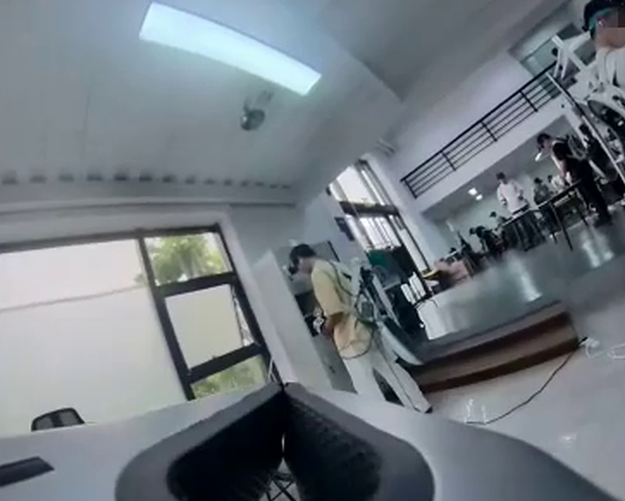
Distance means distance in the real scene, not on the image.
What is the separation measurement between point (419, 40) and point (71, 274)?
3675 millimetres

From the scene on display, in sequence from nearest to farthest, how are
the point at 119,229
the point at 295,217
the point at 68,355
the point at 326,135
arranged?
the point at 68,355
the point at 119,229
the point at 326,135
the point at 295,217

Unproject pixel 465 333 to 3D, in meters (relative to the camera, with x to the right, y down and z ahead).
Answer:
(1.598, 0.842, 2.475)

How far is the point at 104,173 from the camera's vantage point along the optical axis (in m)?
1.710

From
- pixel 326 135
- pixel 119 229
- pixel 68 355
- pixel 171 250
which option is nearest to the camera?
pixel 68 355

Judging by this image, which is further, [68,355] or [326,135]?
[326,135]

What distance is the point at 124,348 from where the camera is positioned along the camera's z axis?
66.64 inches

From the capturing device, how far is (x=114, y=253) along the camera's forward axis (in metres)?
1.941

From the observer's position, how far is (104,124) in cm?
136.1

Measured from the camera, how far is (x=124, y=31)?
37.00 inches

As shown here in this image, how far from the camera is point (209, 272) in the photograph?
254.9 centimetres

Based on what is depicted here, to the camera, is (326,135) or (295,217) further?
(295,217)

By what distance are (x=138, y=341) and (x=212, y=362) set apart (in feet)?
2.222

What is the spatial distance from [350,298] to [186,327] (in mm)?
1465

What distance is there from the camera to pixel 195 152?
6.872 feet

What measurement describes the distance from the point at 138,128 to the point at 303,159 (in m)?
1.882

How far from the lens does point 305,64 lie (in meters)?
1.477

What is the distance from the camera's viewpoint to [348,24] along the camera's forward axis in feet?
5.288

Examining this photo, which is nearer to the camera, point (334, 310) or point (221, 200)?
point (334, 310)

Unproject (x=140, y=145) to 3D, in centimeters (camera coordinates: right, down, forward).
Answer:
(-132.3, -83.3, 170.0)

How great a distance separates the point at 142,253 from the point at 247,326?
1249mm

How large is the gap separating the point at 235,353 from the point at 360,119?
2.801 m

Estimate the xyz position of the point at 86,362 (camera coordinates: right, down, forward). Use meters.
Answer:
(-1.674, 0.848, 1.451)
